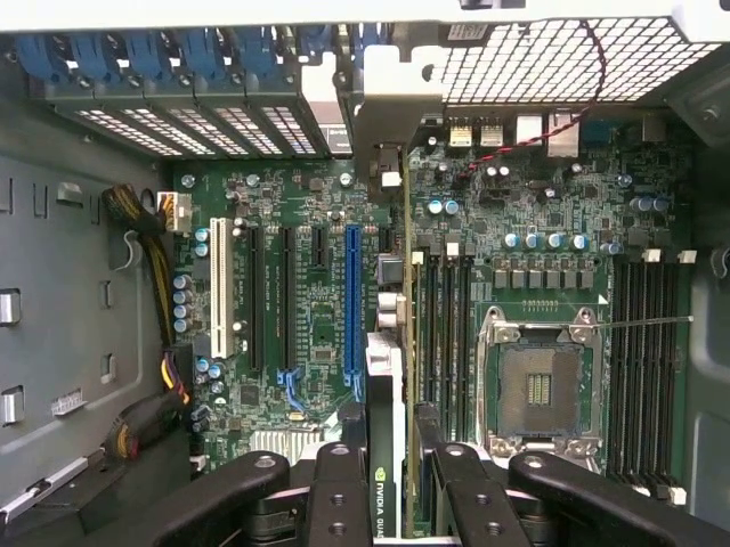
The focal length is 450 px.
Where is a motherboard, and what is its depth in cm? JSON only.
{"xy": [549, 261], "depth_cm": 27.6}
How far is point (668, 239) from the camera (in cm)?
26.7
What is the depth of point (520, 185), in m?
0.276
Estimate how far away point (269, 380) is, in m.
0.288
